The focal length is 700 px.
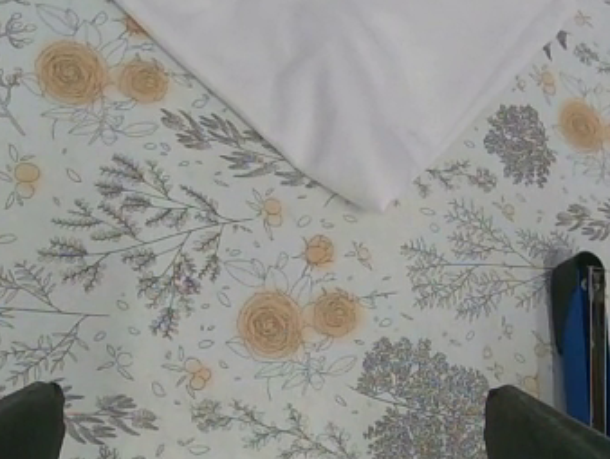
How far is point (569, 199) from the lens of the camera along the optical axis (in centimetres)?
50.7

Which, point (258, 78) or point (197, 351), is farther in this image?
point (258, 78)

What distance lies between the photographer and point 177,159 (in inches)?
16.23

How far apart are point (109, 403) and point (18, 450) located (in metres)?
0.245

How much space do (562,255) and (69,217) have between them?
325 mm

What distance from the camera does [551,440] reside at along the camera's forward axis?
0.112m

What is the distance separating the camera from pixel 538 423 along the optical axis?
0.118 m

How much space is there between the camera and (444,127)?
0.476 m

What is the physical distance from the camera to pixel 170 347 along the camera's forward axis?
377mm

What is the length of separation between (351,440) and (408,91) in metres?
0.226

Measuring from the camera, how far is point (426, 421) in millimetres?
416

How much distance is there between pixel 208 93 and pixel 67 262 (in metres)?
0.135

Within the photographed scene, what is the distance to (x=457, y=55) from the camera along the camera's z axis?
49.5cm

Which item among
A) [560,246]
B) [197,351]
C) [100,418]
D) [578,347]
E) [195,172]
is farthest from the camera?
[560,246]

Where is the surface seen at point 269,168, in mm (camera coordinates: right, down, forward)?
(-21, -36, 431)

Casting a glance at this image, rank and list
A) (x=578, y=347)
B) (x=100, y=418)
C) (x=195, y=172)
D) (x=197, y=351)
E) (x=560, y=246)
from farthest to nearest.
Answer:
1. (x=560, y=246)
2. (x=578, y=347)
3. (x=195, y=172)
4. (x=197, y=351)
5. (x=100, y=418)

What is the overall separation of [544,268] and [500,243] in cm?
3.7

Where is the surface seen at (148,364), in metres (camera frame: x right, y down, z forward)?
(-0.084, 0.072, 0.370)

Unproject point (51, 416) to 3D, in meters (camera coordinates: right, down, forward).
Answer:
(-0.053, 0.039, 0.142)

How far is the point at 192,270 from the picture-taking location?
0.395m

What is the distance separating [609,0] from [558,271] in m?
0.247

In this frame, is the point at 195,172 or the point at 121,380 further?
the point at 195,172
